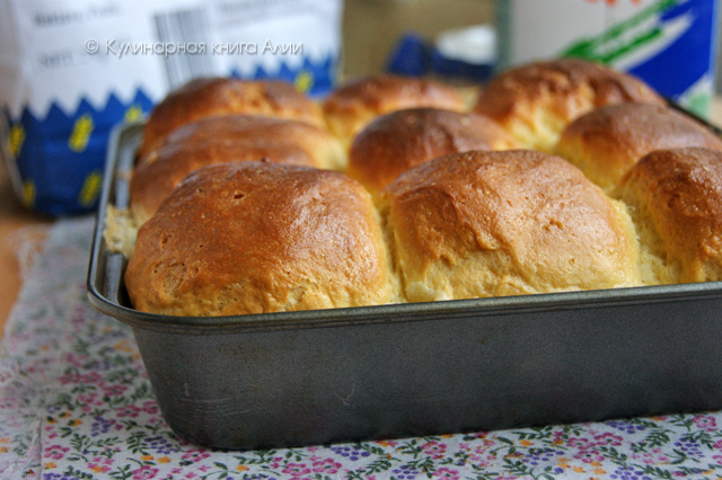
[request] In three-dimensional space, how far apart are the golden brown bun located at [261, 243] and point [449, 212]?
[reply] Around 61 mm
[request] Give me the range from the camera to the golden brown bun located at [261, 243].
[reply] Around 346 mm
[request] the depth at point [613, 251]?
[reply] Around 358 mm
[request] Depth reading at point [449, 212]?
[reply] Around 357 mm
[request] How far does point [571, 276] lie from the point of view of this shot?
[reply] Around 353 mm
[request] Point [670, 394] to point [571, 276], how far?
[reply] Around 50 mm
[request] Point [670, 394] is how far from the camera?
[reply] Around 355 mm
